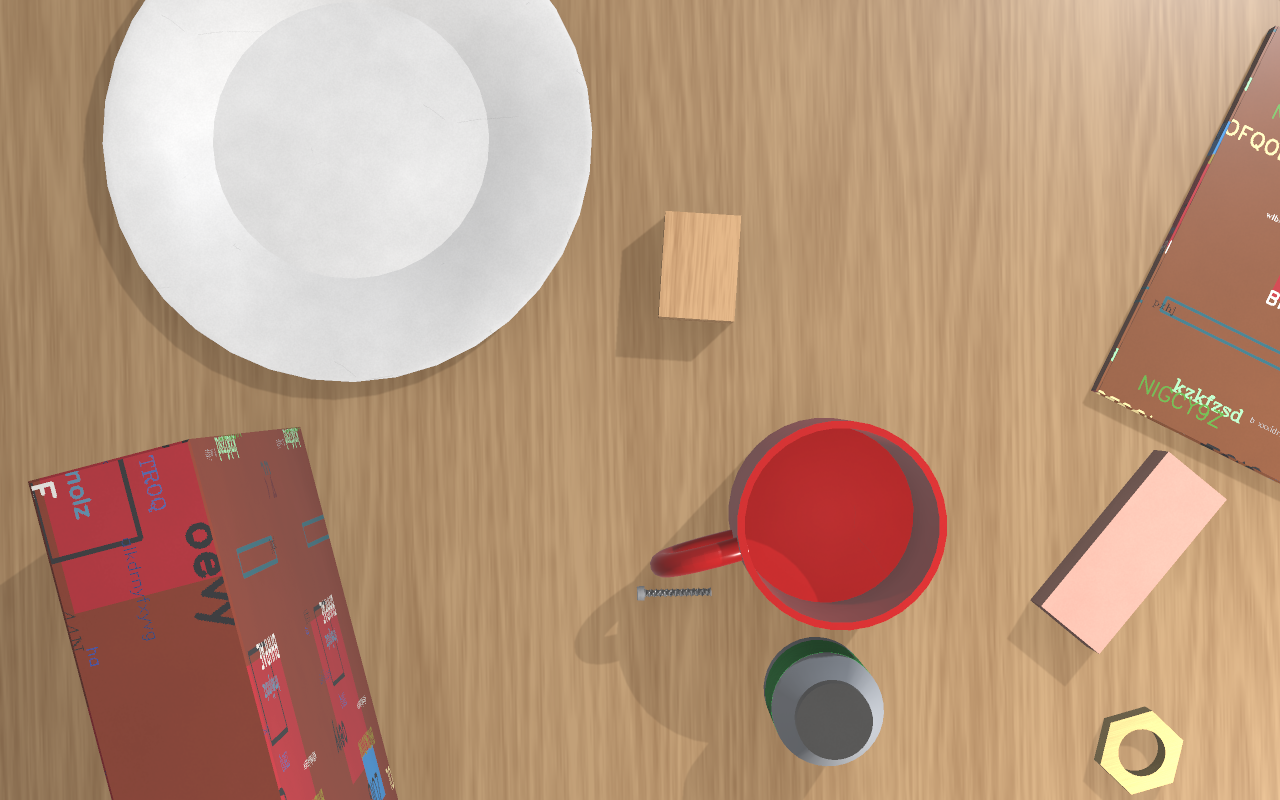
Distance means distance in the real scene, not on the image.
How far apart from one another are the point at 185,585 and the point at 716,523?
345 millimetres

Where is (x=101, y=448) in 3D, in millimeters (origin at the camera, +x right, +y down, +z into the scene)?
(-234, 21, 1183)

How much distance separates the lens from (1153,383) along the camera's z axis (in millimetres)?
1169

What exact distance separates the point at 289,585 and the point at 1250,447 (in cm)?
42.2

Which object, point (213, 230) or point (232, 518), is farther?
point (213, 230)

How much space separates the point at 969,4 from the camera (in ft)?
3.88

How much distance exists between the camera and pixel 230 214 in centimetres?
117.8

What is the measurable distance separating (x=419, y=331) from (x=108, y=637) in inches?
12.13

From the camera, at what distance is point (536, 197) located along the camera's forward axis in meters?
1.17

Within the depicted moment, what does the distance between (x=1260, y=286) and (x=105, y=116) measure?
0.50 m

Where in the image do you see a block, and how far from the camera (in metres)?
(1128, 549), 1.150 metres

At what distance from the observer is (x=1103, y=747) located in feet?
3.83

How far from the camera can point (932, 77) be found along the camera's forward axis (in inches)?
46.55

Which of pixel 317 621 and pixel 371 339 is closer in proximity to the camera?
pixel 317 621

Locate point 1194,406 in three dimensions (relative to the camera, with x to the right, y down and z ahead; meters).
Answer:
(0.238, 0.003, 1.169)

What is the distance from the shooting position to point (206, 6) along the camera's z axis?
1.17m

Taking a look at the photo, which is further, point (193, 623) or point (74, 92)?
point (74, 92)

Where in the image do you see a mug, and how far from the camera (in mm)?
(828, 524), 1179 mm

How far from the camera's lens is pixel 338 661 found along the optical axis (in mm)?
1108
